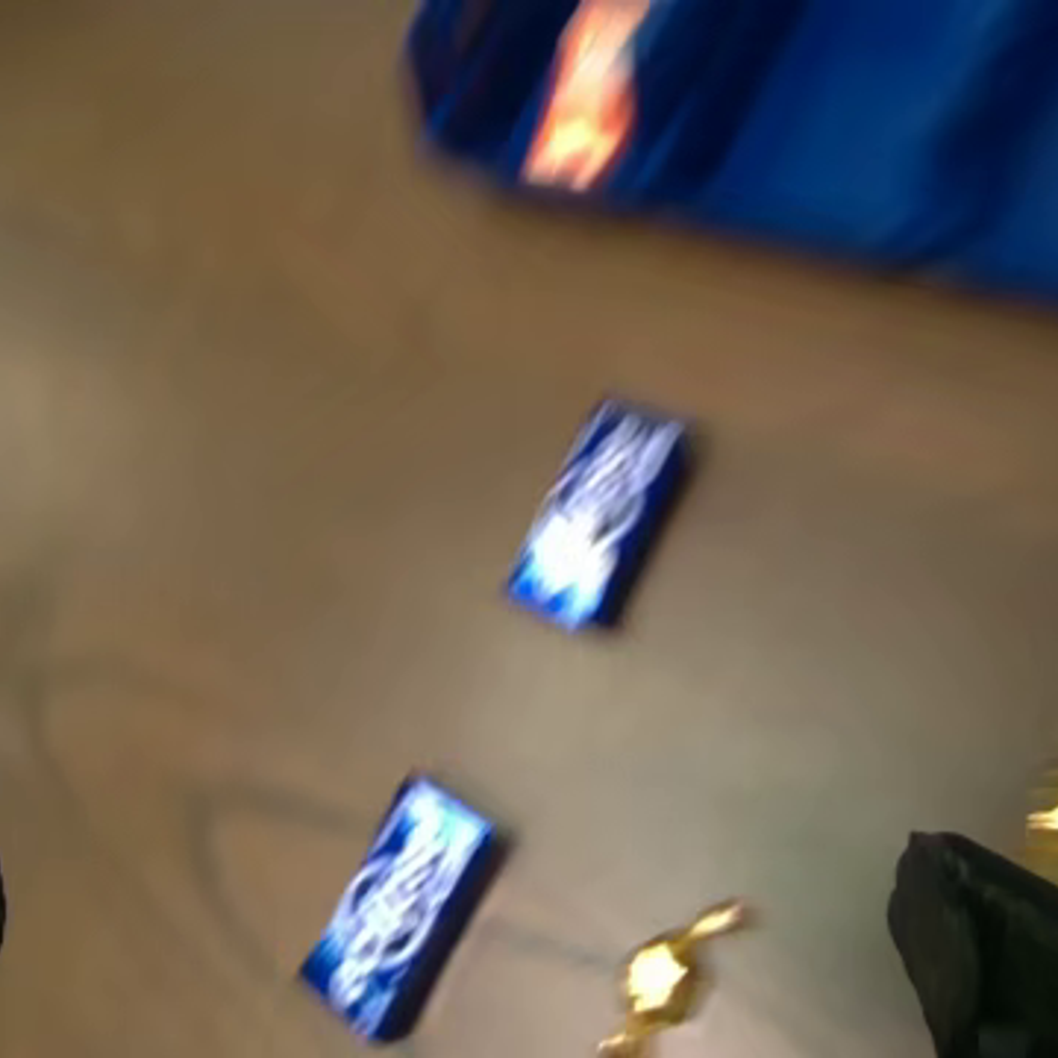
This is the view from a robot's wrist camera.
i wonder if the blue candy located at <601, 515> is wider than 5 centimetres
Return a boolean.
False
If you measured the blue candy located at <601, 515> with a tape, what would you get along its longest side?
It's about 8.1 centimetres long.
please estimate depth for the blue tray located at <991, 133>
30.6 centimetres.
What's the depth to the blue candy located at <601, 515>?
It's about 32.6 centimetres away.
